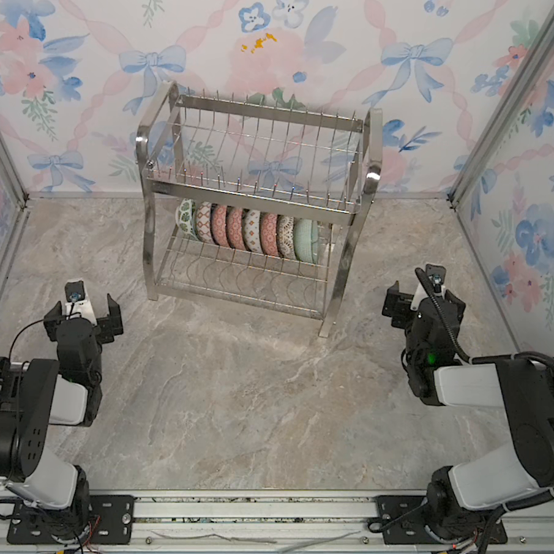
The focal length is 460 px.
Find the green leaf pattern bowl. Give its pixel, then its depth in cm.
(185, 216), 102.6 cm
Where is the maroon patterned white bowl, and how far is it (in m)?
(286, 223), 1.007 m
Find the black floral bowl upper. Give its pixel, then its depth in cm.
(268, 228), 100.1 cm
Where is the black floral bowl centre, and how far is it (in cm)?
(218, 217), 102.1 cm
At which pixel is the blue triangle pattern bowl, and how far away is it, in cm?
(204, 227), 102.6 cm
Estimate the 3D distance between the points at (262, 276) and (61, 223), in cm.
53.1
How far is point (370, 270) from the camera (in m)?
1.084
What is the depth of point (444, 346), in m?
0.726
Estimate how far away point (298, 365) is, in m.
0.933
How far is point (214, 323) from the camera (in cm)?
99.2
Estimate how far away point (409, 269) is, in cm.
109.0
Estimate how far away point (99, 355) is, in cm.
80.0
